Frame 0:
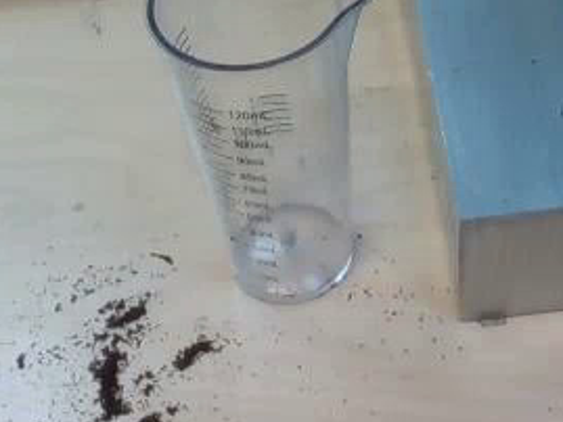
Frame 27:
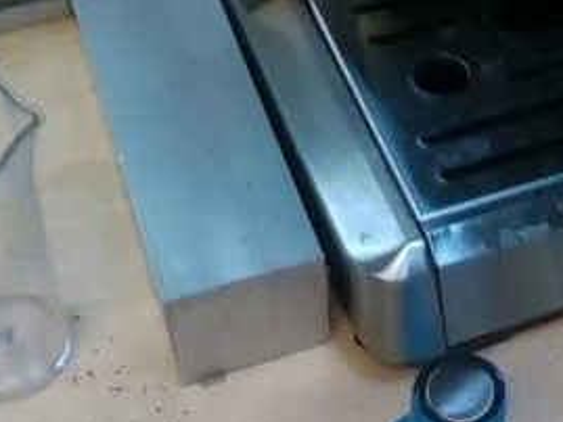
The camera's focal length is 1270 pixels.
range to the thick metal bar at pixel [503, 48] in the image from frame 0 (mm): 385
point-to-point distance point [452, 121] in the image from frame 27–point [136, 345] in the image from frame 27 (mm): 127
